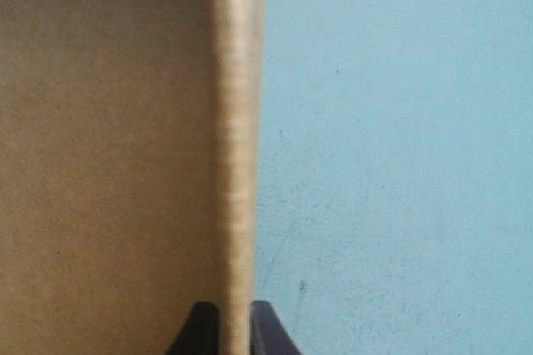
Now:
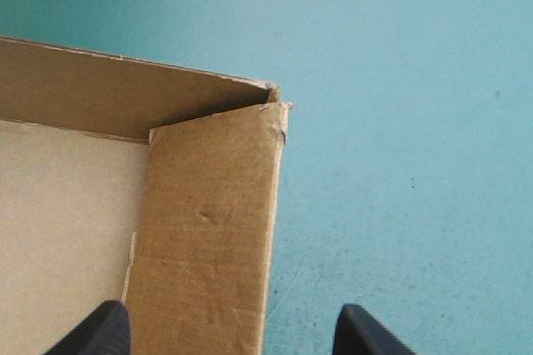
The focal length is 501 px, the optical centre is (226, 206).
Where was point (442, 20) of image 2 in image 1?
[294, 28]
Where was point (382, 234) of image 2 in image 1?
[261, 167]
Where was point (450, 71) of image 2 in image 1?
[301, 60]
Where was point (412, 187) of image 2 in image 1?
[280, 135]
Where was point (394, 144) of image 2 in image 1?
[265, 109]
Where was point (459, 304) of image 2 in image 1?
[318, 210]
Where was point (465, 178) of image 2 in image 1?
[317, 127]
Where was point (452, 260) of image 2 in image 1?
[311, 181]
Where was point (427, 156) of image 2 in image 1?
[289, 114]
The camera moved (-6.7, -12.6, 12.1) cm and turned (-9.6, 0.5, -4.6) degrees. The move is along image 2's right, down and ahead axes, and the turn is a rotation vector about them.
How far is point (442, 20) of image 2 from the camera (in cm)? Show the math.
Match in image 1: (294, 28)
Lens distortion: small
Corrected for the turn = (294, 28) rotated by (9.6, -0.5, 4.6) degrees = (313, -67)
Shift in x = 313 − 442 = -129 px
Pixels from centre = 313 − 226 = 87 px
Depth = (focal length × move right − pixels from centre × move ahead) ÷ shift = (501 × (-6.7) − 87 × 12.1) ÷ (-129) = (-3356.7 − 1052.7) ÷ (-129) = -4409.4 ÷ (-129) = 34.2 cm
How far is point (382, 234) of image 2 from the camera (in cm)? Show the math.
Match in image 1: (261, 167)
Lens distortion: small
Corrected for the turn = (261, 167) rotated by (9.6, -0.5, 4.6) degrees = (264, 84)
Shift in y = 84 − 234 = -150 px
Pixels from centre = 84 − 206 = -122 px
Depth = (focal length × move down − pixels from centre × move ahead) ÷ shift = (501 × (-12.6) − (-122) × 12.1) ÷ (-150) = (-6312.6 − (-1476.2)) ÷ (-150) = -4836.4 ÷ (-150) = 32.2 cm
